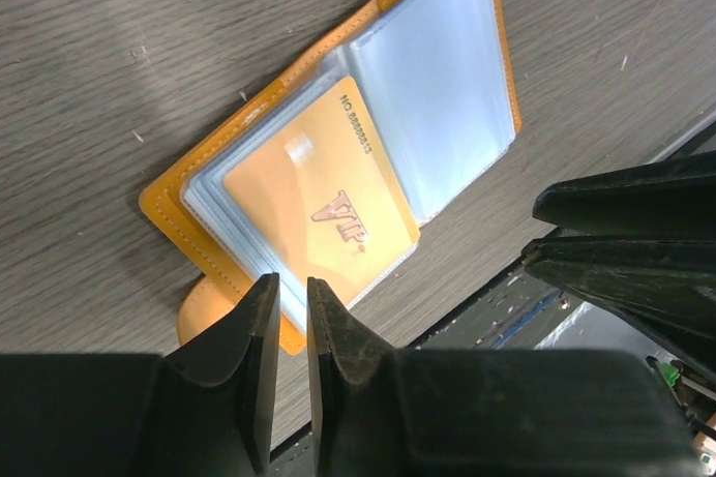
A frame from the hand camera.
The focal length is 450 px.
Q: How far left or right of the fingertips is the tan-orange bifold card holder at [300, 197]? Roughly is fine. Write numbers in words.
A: Right: four millimetres
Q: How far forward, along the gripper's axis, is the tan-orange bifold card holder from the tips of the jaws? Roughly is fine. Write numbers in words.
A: Twenty-six millimetres
